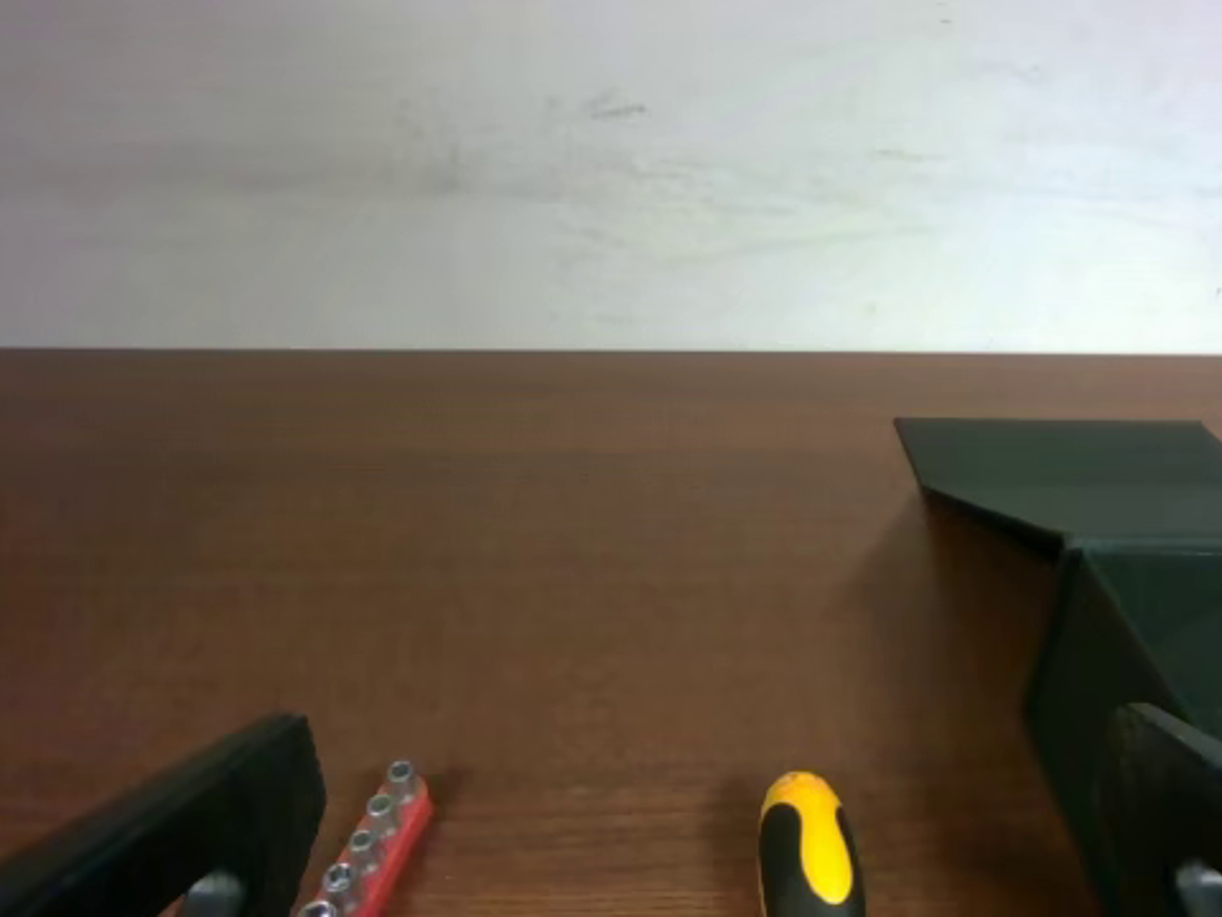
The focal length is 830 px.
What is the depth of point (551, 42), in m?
0.527
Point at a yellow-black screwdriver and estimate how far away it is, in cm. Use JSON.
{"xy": [810, 880], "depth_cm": 23.3}
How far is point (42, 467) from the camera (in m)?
0.467
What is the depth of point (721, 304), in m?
0.617
